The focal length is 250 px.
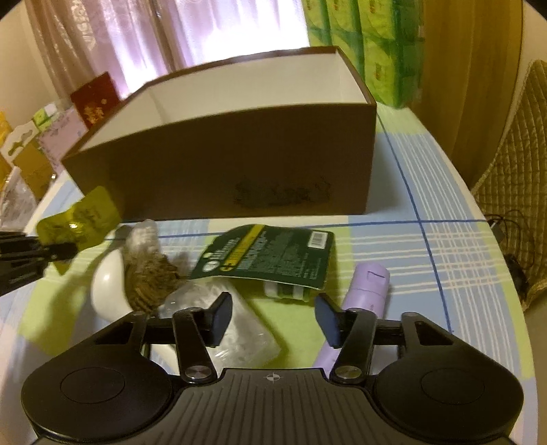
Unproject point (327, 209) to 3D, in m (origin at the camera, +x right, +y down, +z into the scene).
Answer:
(0.054, -0.028, 0.250)

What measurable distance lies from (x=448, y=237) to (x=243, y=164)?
21.1 cm

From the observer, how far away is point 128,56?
1051mm

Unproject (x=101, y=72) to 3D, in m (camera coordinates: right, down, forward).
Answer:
(-1.105, -1.061, 1.113)

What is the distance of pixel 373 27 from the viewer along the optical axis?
29.5cm

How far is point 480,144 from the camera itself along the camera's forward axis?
1.901 feet

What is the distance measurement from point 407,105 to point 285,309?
420mm

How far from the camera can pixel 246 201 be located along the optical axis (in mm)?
252

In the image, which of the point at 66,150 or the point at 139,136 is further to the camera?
the point at 66,150

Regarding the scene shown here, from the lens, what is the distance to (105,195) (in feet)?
0.83

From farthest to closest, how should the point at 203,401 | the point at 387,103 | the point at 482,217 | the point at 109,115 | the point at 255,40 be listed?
the point at 255,40, the point at 387,103, the point at 109,115, the point at 482,217, the point at 203,401

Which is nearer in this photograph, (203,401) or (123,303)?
(203,401)

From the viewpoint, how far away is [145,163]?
0.22 m

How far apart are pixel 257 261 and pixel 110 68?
1726 millimetres

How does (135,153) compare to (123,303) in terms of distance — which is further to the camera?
(135,153)

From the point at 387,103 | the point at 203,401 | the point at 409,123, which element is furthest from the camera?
the point at 387,103

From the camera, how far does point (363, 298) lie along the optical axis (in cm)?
16.8

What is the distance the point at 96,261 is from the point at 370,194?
0.34 m

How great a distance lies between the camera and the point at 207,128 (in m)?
0.19

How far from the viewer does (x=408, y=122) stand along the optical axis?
351mm

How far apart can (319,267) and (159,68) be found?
60.81 inches

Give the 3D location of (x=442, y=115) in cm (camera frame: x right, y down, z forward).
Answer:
(47.9, -34.3, 54.6)

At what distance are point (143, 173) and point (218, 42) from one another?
4.324ft
